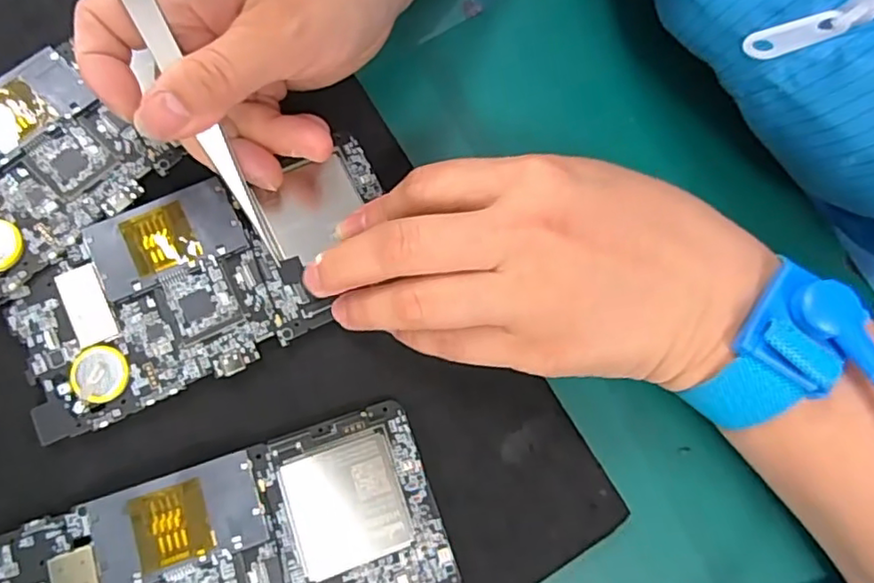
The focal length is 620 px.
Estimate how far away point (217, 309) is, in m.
0.242
